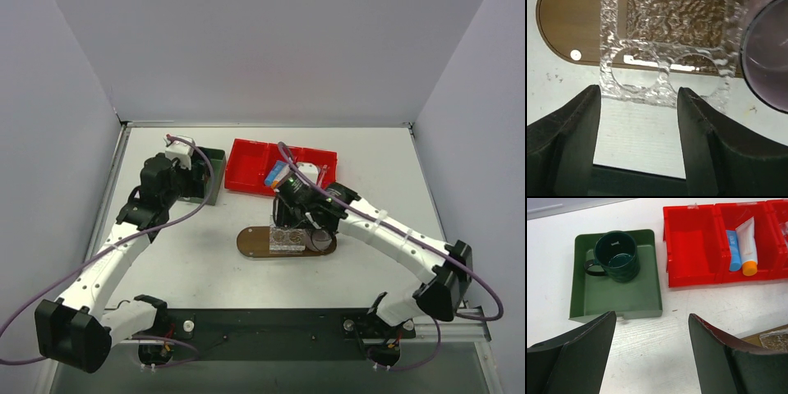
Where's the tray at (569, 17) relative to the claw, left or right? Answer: Left.
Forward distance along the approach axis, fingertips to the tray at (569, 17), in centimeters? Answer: 14.3 cm.
